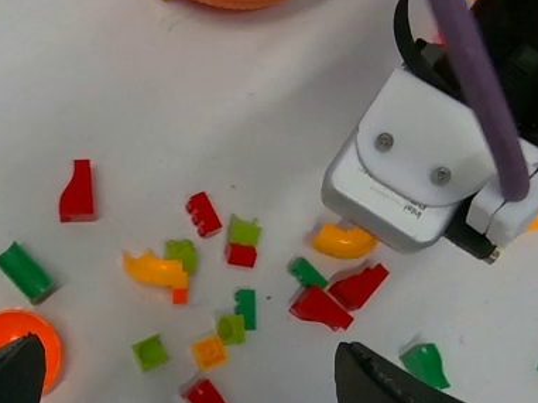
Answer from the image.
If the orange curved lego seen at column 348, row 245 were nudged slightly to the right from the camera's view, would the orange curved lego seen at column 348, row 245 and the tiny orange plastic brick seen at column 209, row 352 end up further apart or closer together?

further apart

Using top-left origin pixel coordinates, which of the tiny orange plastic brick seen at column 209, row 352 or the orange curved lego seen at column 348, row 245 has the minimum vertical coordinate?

the orange curved lego

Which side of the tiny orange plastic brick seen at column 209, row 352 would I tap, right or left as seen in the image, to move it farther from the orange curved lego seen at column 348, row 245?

right

